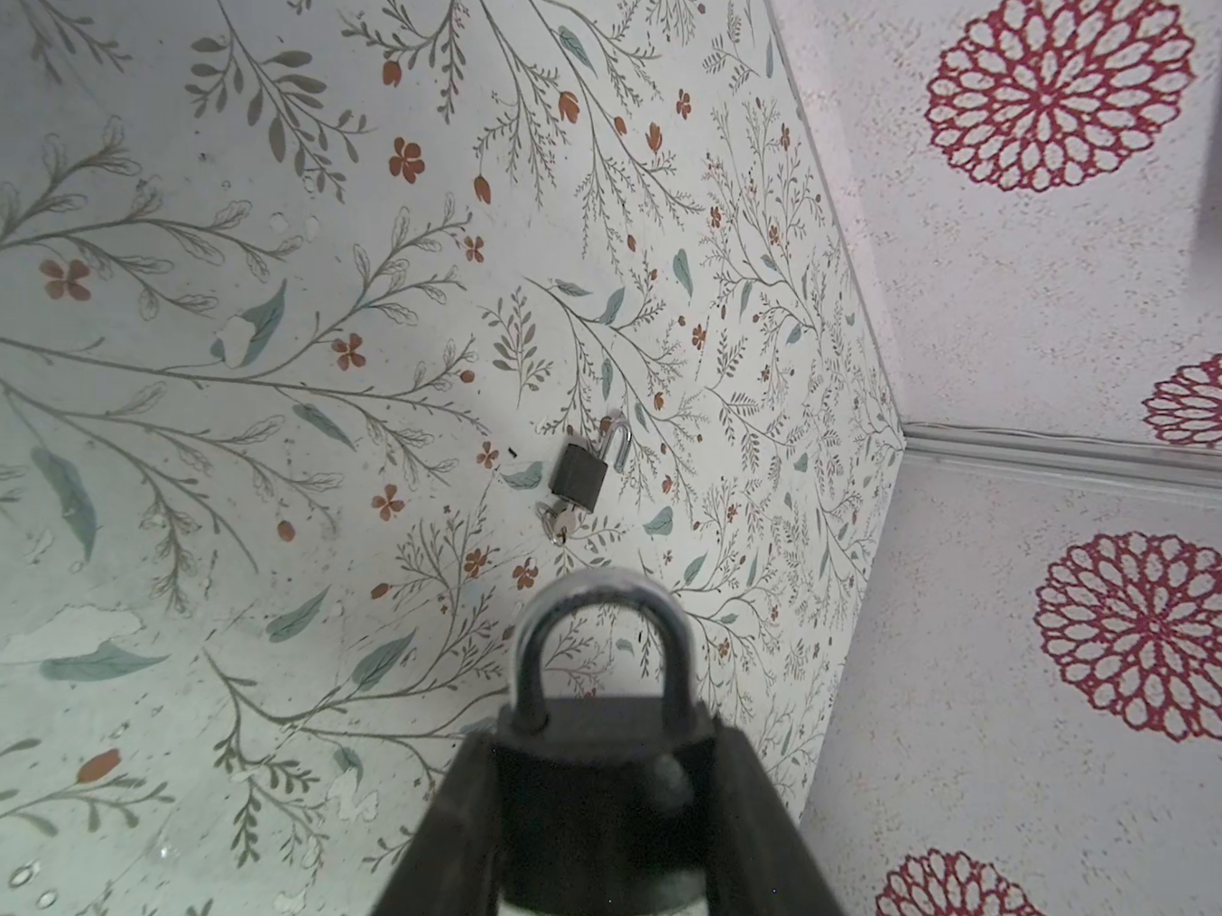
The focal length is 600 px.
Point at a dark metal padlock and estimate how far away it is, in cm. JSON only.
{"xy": [608, 762], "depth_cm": 8.4}
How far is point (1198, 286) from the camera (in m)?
0.540
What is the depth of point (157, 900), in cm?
21.1
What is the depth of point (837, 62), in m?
0.527
